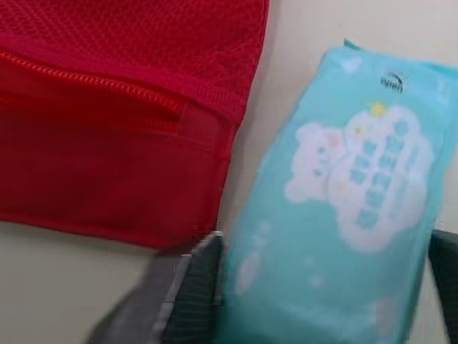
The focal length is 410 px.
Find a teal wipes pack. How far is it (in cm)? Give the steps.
Position in the image: (330, 235)
Edges: (244, 210), (424, 255)
Apparent size = sqrt((424 - 244)^2 + (255 - 210)^2) = 186 px
Real size: about 4.3 cm
Distance from the camera = focal length * real size / apparent size = 410 * 4.3 / 186 = 9.5 cm
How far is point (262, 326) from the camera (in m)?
0.083
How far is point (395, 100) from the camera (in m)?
0.110
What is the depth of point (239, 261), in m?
0.090
